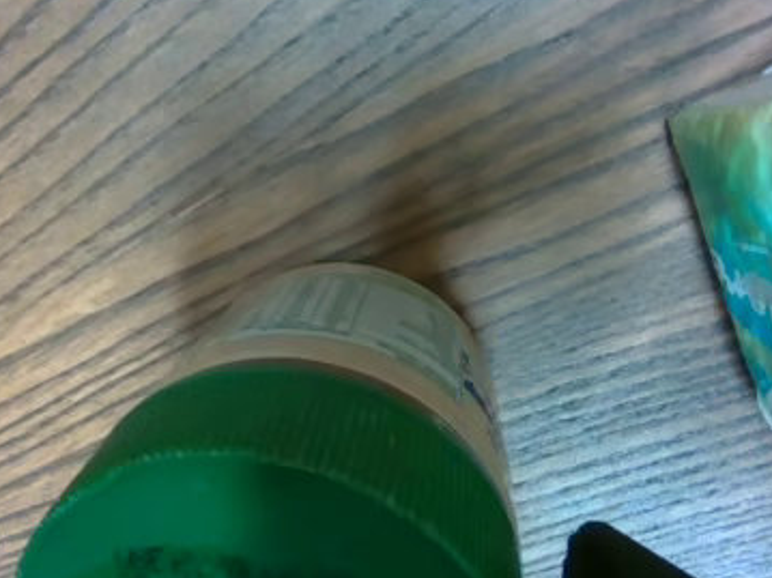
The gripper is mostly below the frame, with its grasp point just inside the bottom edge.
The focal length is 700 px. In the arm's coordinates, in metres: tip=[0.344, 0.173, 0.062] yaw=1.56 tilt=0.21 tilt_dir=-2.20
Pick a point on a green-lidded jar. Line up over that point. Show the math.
Green-lidded jar: pixel (269, 551)
Going straight down, the gripper lands at: (293, 555)
Offset right in the image ≈ 0.000 m
Offset up in the image ≈ 0.011 m
Image right, in the arm's axes = (cos(yaw), sin(yaw)) = (cos(1.56), sin(1.56)) = (0.011, 1.000)
Image up, in the arm's axes = (-sin(yaw), cos(yaw)) = (-1.000, 0.011)
Move = offset right × image right + offset up × image up = 0.000 × (0.011, 1.000) + 0.011 × (-1.000, 0.011) = (-0.011, 0.000) m
Target = tip + move = (0.344, 0.173) + (-0.011, 0.000) = (0.333, 0.173) m
Length of the move = √((-0.011)² + 0.000²) = 0.011 m
Lined up before the move (within 0.02 m)? 0.011 < 0.02, so yes
